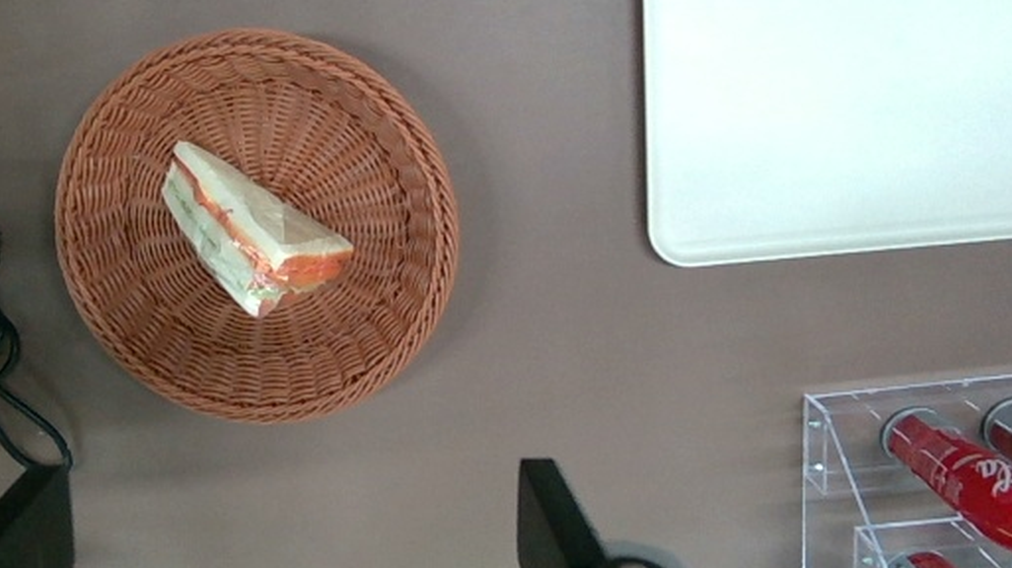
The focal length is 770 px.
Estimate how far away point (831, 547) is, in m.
0.670
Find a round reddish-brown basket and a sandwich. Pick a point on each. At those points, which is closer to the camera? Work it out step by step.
Round reddish-brown basket: pixel (135, 304), depth ≈ 59.5 cm
Sandwich: pixel (253, 225), depth ≈ 49.4 cm
Comparison: 49.4 < 59.5
Closer: sandwich
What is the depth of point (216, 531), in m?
0.677
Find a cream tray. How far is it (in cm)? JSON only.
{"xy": [845, 66], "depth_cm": 56.8}
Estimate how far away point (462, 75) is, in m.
0.577
